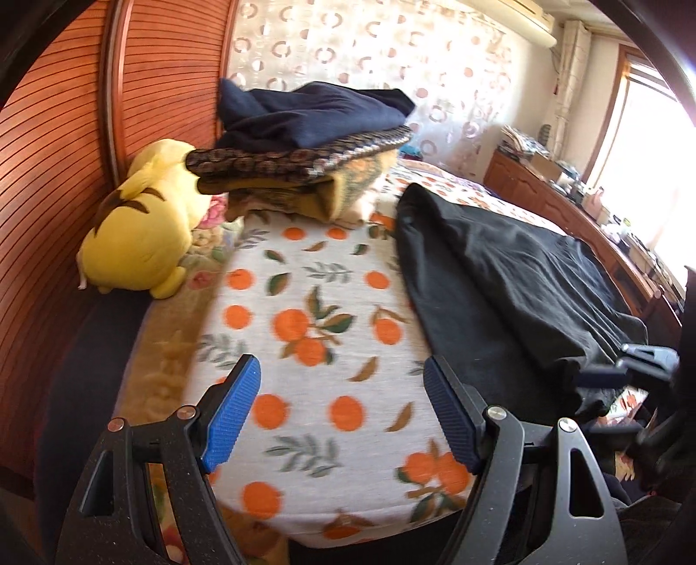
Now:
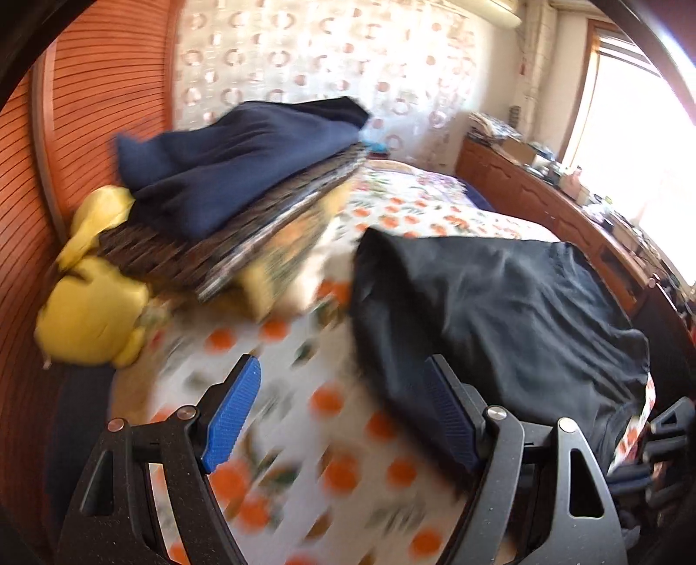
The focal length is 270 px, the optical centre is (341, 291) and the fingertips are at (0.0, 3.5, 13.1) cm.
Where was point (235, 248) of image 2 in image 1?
[329, 155]
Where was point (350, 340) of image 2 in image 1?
[394, 250]
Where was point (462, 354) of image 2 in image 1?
[480, 272]
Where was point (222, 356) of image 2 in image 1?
[294, 242]
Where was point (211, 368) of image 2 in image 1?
[285, 248]
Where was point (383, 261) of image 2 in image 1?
[419, 210]
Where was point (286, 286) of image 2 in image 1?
[352, 201]
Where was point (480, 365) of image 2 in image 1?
[495, 282]
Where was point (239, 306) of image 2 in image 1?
[316, 205]
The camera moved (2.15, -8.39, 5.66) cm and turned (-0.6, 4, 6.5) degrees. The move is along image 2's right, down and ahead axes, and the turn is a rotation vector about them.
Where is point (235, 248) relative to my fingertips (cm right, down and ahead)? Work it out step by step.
In image 1: (329, 155)
Lens distortion: too large to triangulate
Depth by eye ≈ 13.5 cm
Right of the camera ≈ -5.6 cm
Down from the camera ≈ -2.3 cm
Offset = (right, down, depth) − fingertips = (-5.6, -2.3, 13.5) − (0.0, 3.5, 13.1) = (-5.6, -5.8, 0.4) cm
Between the fingers? no
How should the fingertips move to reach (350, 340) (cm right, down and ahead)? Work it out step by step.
In image 1: (394, 250)
Lens distortion: small
With the camera's turn undone = (394, 250) rotated by (0.6, -4, -6.5) degrees = (370, 243)
Disparity in y = 243 − 340 = -97 px
Pixels from centre = 243 − 291 = -48 px
Depth = (focal length × move down − pixels from centre × move ahead) / disparity = (270 × (-8.39) − (-48) × 5.66) / (-97) = (-2265.3 − (-271.68)) / (-97) = -1993.62 / (-97) = 20.6 cm
Right of the camera = (x − centre x) × depth / focal length = (350 − 341) × 20.6 / 270 = 0.7 cm
Down from the camera = (y − centre y) × depth / focal length = (340 − 291) × 20.6 / 270 = 3.7 cm
Offset = (right, down, depth) − fingertips = (0.7, 3.7, 20.6) − (0.0, 3.5, 13.1) = (0.7, 0.2, 7.5) cm
Between the fingers? no
